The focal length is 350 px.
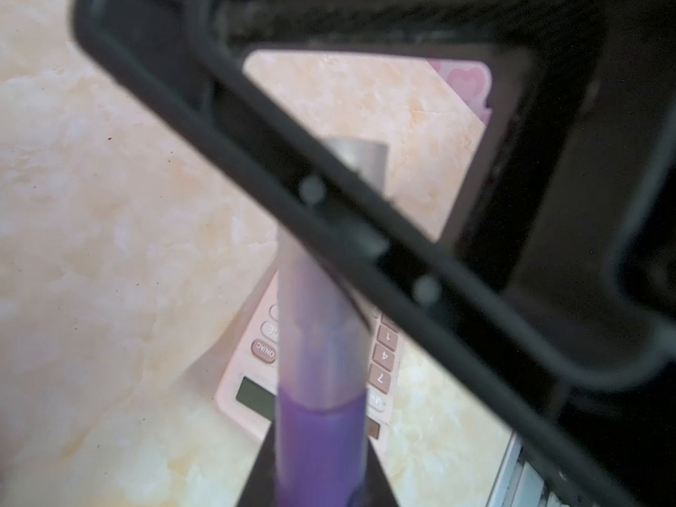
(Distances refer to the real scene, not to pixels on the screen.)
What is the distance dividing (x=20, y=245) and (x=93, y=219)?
0.043 meters

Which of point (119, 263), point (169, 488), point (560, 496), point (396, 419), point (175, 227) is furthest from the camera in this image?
point (560, 496)

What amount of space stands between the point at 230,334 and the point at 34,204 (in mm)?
155

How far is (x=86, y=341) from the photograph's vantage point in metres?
0.208

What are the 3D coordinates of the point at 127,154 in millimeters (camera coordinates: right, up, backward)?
(-168, 74, -266)

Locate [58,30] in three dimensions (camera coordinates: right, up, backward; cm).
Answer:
(-24.3, 18.1, -28.0)

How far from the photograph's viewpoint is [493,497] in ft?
0.983

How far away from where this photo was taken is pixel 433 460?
0.943ft

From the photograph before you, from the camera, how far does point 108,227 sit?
0.784 ft

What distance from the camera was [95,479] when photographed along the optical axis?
0.187 meters

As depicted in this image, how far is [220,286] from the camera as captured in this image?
0.260m

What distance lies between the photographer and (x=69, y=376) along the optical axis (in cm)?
19.8

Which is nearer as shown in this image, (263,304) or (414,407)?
(263,304)

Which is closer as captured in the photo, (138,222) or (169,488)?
(169,488)

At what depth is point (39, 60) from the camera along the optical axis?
0.261 meters

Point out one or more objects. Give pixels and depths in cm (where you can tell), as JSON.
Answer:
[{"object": "clear cap", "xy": [321, 313]}, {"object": "purple pen", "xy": [317, 426], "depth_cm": 5.8}]

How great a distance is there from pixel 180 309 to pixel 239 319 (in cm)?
4.2
